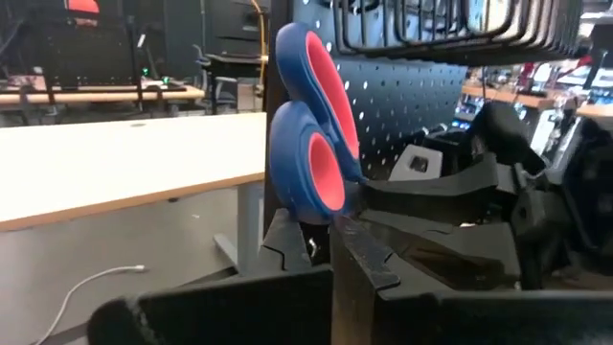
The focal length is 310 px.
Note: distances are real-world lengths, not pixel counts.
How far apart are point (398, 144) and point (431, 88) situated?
74 mm

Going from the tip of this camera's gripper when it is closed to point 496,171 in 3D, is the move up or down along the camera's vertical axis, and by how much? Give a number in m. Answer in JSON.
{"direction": "up", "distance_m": 0.022}

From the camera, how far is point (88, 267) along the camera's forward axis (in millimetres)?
1531

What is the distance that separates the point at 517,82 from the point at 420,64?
2.021 meters

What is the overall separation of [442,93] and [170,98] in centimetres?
206.7

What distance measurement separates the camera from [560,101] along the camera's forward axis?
181.7 cm

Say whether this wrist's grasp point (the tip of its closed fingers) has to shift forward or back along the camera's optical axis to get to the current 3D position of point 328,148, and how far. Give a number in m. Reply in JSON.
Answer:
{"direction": "forward", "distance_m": 0.020}

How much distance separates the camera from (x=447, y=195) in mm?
172

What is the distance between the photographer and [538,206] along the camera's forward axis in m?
0.156

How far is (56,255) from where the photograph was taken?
1.592 metres

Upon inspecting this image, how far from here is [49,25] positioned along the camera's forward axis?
1849 millimetres

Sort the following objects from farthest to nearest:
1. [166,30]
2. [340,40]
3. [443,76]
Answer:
[166,30] > [443,76] > [340,40]

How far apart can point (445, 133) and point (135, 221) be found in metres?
2.044

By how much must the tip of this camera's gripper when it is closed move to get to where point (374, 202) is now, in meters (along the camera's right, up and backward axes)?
(0.027, 0.004, -0.069)

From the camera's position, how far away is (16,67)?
180.4 centimetres

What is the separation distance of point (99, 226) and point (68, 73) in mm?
977

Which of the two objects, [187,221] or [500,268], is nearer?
[500,268]

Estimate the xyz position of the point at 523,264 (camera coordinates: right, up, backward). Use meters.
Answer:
(0.106, -0.044, -0.152)

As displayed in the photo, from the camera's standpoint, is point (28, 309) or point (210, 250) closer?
point (28, 309)

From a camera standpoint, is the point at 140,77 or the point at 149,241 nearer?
the point at 149,241

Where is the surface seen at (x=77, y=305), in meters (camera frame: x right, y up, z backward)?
(-0.997, -0.555, -1.320)

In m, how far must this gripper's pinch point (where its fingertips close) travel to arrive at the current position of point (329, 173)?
0.028

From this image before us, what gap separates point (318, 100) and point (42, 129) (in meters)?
1.445

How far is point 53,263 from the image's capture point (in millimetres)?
1538

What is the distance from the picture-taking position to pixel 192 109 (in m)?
2.274

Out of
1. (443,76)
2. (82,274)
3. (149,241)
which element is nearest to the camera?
(443,76)

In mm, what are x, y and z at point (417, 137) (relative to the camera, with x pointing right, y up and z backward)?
(121, 43, -348)
